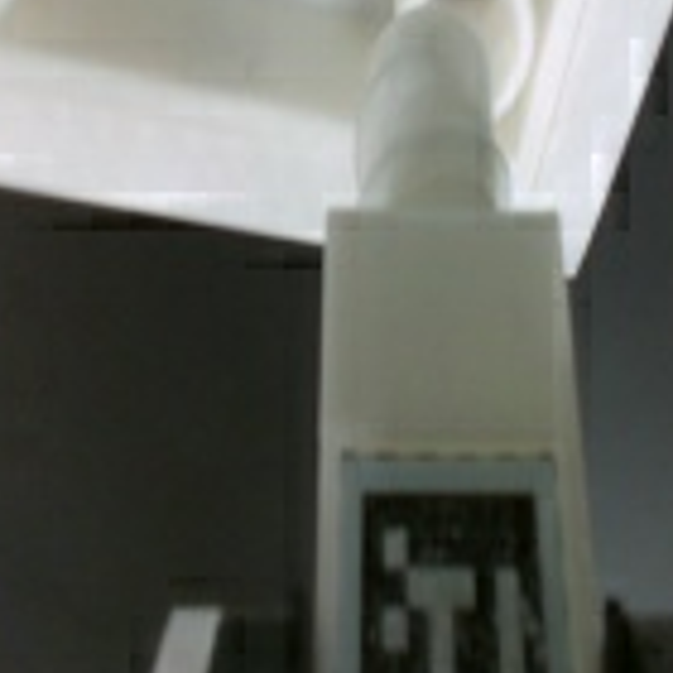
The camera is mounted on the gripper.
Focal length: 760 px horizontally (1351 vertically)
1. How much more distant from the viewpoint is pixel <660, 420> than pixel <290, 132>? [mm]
111
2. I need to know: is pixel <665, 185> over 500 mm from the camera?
No
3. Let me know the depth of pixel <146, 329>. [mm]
269
